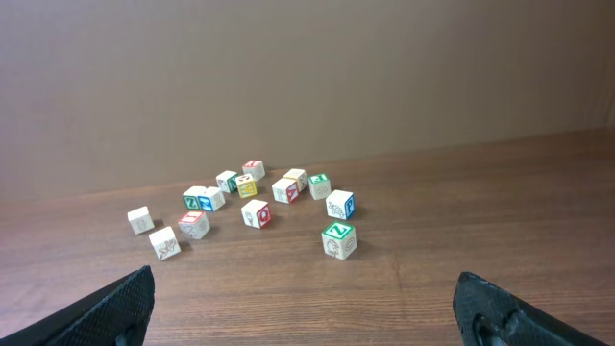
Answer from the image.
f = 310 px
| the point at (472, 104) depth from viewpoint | 0.573 m |
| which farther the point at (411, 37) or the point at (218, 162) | the point at (218, 162) |
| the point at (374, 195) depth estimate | 0.497 m |
